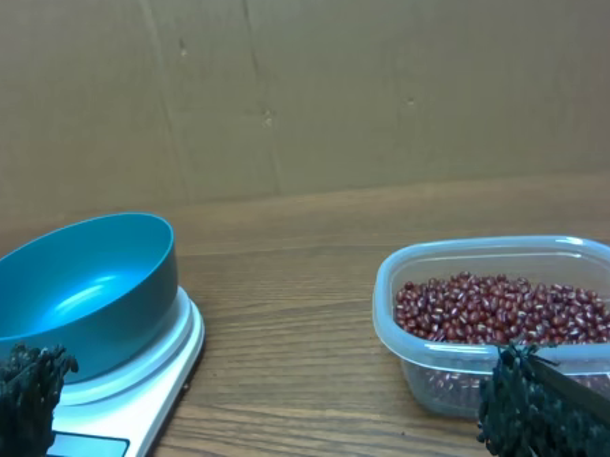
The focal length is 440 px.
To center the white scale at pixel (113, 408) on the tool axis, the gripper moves 12 centimeters left and 18 centimeters down.
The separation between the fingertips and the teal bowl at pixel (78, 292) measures 37 centimeters.
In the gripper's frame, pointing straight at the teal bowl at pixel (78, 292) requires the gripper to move down.
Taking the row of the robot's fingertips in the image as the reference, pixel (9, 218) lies above it.
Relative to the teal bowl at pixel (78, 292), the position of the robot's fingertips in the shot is lower.
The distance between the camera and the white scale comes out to 31 centimeters.
